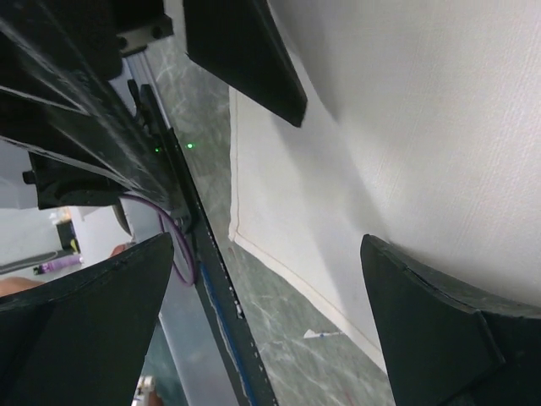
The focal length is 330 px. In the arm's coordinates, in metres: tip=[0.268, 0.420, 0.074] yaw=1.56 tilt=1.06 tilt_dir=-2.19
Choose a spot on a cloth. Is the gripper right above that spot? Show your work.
Cloth: pixel (414, 151)
Where the gripper would land: (348, 217)
Error right in the picture ≈ 0.035 m
Error up in the picture ≈ 0.041 m
Picture right, in the arm's axes = (cos(yaw), sin(yaw)) = (cos(1.56), sin(1.56)) = (0.011, 1.000)
Picture up, in the arm's axes = (-sin(yaw), cos(yaw)) = (-1.000, 0.011)
Move = error right × picture right + error up × picture up = 0.035 × (0.011, 1.000) + 0.041 × (-1.000, 0.011) = (-0.041, 0.035) m
New position = tip + move = (0.268, 0.420) + (-0.041, 0.035) = (0.227, 0.455) m
Distance to move = √((-0.041)² + 0.035²) = 0.054 m
Lined up (within 0.02 m)? 0.054 ≥ 0.02, so no
